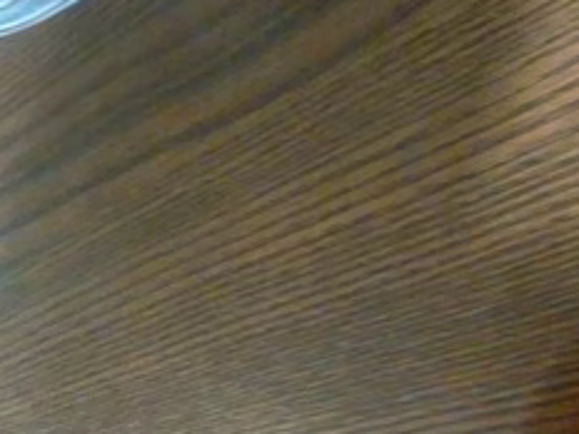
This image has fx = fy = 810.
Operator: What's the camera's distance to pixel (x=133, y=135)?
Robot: It's about 17.9 cm away.
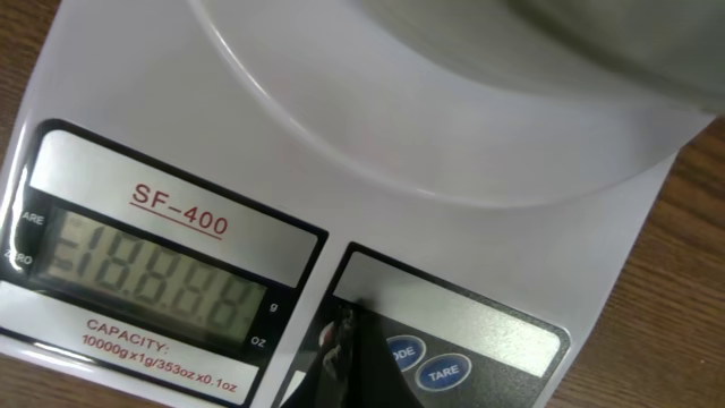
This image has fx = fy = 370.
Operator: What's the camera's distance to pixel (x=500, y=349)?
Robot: It's about 10.1 cm away.
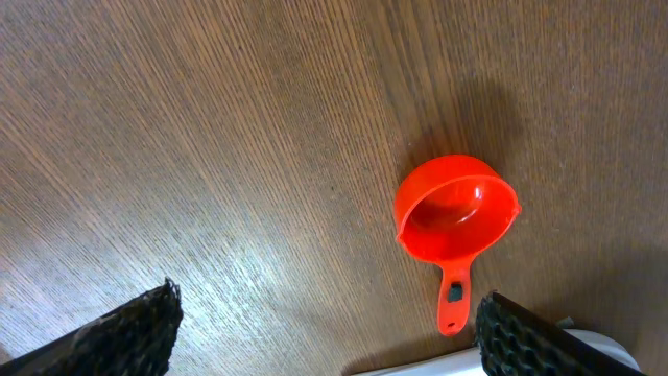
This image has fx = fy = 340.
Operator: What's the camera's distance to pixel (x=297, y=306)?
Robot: It's about 22.2 cm away.
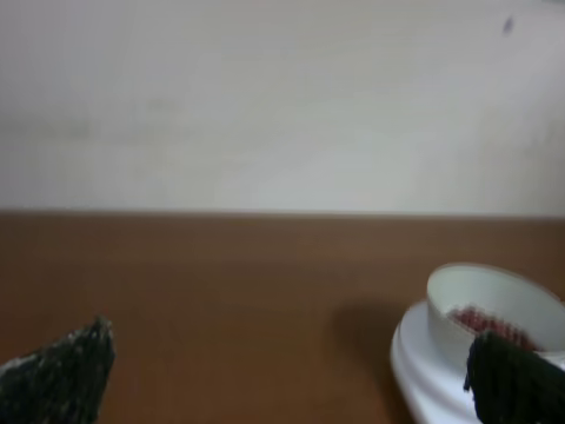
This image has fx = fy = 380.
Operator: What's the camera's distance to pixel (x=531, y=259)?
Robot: It's about 58.6 cm away.
